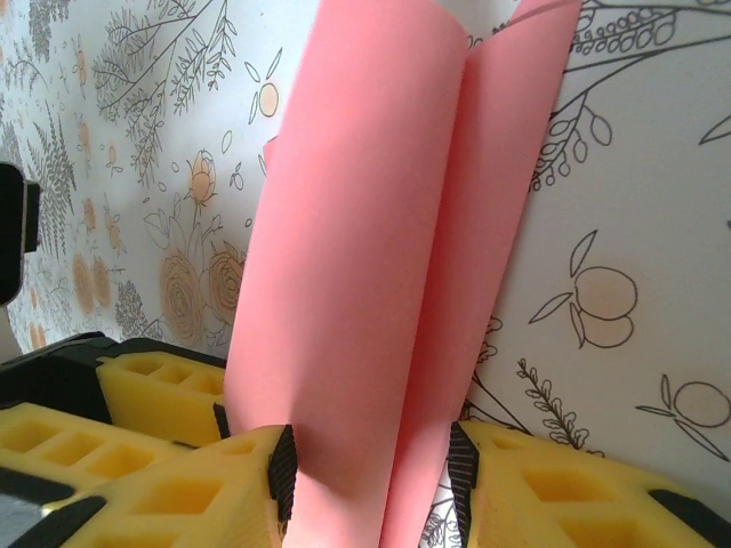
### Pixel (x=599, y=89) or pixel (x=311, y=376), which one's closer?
pixel (x=599, y=89)

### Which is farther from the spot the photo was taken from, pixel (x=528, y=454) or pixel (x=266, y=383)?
pixel (x=266, y=383)

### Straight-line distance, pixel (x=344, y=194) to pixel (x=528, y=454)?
5.5 cm

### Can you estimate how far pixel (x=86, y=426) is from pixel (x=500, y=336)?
9.7 cm

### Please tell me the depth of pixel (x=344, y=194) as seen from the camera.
8.1 cm

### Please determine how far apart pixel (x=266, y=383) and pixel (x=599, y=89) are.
8.3 cm

